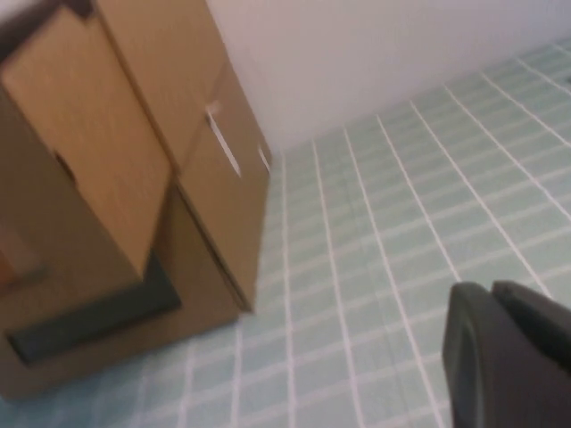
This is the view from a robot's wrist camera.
<question>Find the pale wall. Give the pixel, then the depth in inches.</question>
<answer>column 401, row 53, 30.3 in</answer>
